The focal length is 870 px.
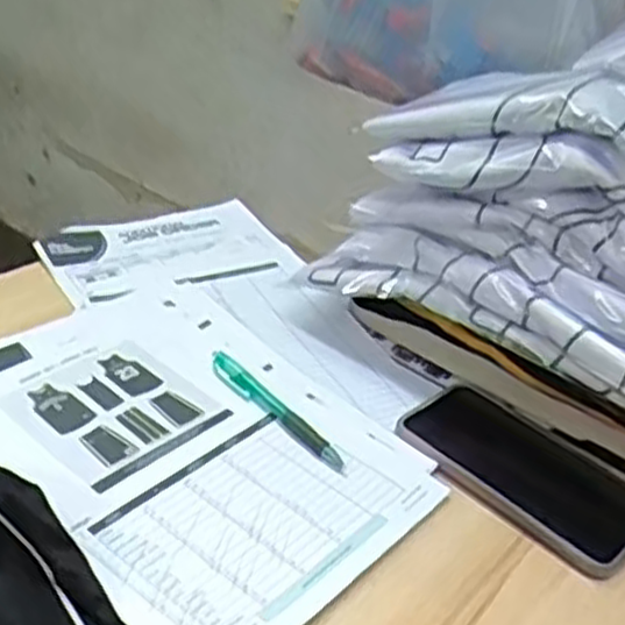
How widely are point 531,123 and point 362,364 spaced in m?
0.214

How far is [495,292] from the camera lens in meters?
0.576

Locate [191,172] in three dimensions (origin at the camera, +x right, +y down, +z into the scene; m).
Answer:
(-0.264, -0.304, 1.910)

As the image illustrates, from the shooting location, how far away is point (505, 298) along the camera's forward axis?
1.882ft

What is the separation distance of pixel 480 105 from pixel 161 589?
36.5 centimetres

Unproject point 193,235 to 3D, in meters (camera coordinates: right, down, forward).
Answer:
(-0.110, -0.071, 0.811)

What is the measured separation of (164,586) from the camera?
46.1 centimetres

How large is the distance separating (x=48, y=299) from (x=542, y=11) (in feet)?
1.577

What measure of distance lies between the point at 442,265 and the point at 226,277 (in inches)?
8.05

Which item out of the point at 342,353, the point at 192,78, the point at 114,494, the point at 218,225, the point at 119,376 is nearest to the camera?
the point at 114,494

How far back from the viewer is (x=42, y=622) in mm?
430

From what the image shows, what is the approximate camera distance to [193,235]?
811mm

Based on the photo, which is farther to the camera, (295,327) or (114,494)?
(295,327)

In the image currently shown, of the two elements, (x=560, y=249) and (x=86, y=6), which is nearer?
(x=560, y=249)

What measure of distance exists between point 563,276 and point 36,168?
6.559 ft

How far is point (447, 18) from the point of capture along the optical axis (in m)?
0.778

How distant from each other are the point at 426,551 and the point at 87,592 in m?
0.200

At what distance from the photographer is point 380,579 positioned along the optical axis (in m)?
0.495

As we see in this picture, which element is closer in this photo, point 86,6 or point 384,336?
point 384,336

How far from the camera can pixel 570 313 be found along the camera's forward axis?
1.794 feet

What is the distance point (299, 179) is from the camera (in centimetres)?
152.7

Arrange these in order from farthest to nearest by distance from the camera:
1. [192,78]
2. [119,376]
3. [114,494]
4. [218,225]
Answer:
[192,78] → [218,225] → [119,376] → [114,494]

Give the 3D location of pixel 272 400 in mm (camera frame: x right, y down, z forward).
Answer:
(-27, 61, 601)
